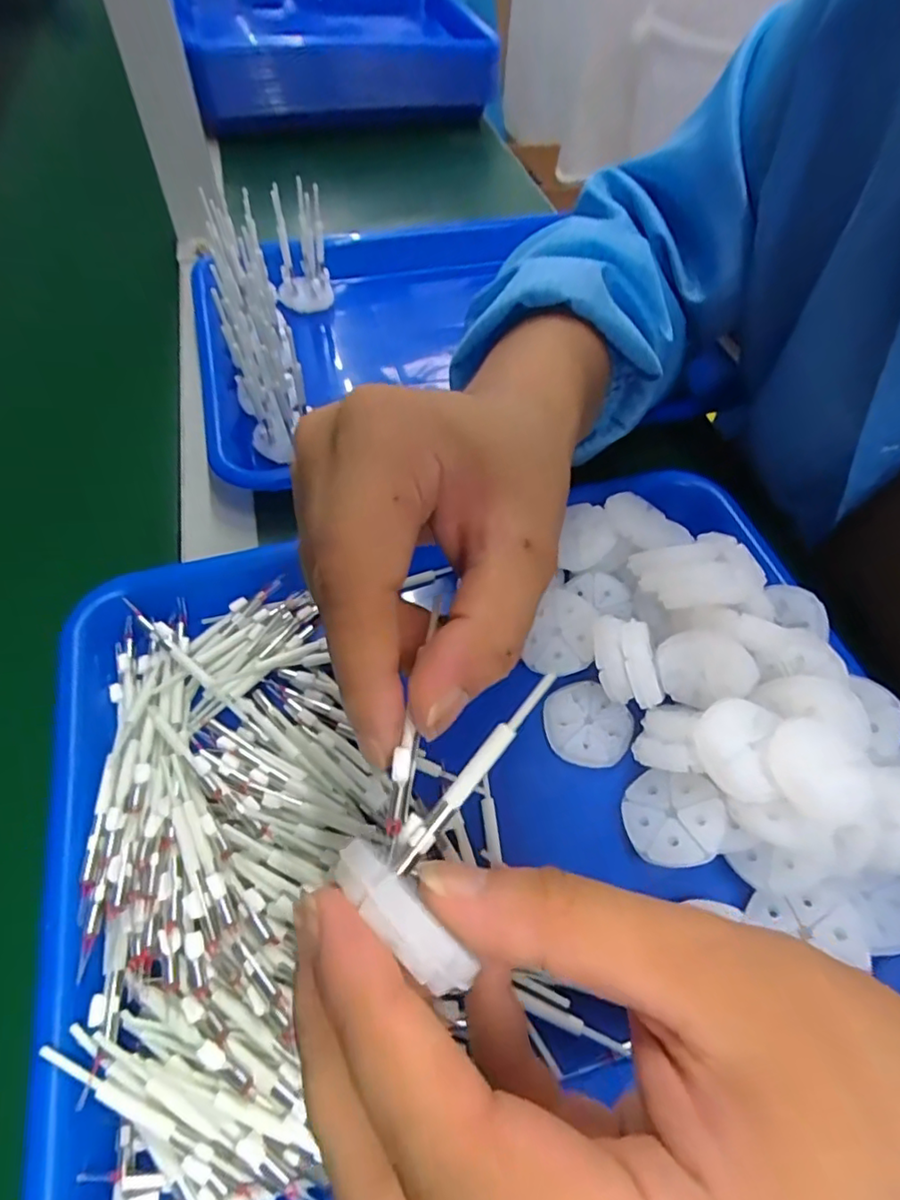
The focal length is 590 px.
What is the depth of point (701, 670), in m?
0.243
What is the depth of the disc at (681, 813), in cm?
23.1
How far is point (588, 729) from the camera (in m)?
0.259
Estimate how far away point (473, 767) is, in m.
0.147
